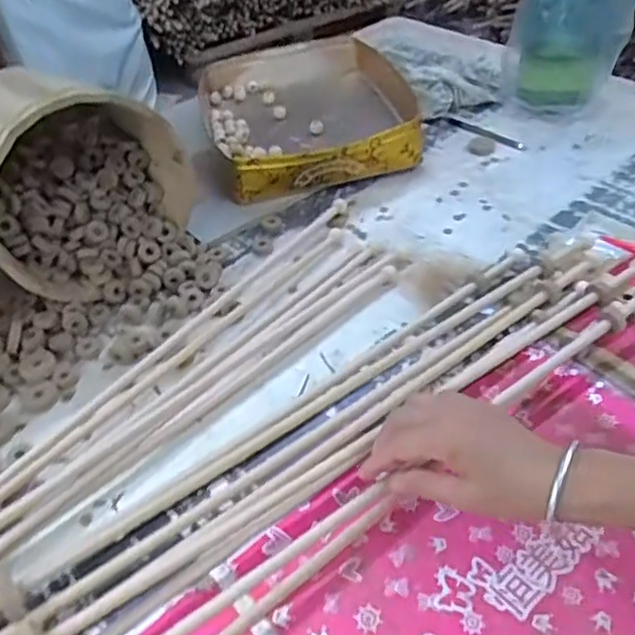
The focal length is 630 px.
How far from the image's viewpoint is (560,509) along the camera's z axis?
0.404 m

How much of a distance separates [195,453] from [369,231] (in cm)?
35.4

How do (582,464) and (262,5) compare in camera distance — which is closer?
(582,464)

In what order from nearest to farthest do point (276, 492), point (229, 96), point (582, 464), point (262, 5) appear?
point (582, 464)
point (276, 492)
point (229, 96)
point (262, 5)

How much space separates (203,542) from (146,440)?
0.120 meters

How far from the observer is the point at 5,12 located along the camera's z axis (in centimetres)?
200.1

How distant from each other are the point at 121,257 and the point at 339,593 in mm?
468

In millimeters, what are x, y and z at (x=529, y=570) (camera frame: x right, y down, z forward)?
(151, 181, 451)

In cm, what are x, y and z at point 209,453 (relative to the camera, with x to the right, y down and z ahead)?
(-9.6, 12.1, 56.1)

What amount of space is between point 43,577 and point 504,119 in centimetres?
82.1

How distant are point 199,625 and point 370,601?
0.122 metres

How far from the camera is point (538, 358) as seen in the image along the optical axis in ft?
1.946

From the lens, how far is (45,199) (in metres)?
0.735

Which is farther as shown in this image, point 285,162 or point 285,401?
point 285,162

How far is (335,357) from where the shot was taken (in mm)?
628

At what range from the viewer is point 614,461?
40.5 centimetres

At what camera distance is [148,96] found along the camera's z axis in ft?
8.076

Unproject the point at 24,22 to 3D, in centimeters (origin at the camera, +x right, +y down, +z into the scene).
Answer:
(-96.1, -96.8, 204.3)

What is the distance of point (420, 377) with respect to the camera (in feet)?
1.911

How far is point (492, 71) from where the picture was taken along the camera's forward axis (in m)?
1.018

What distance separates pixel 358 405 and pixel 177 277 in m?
0.280

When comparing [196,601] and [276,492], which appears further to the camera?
[276,492]

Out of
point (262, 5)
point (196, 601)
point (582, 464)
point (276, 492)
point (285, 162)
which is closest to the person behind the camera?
point (582, 464)
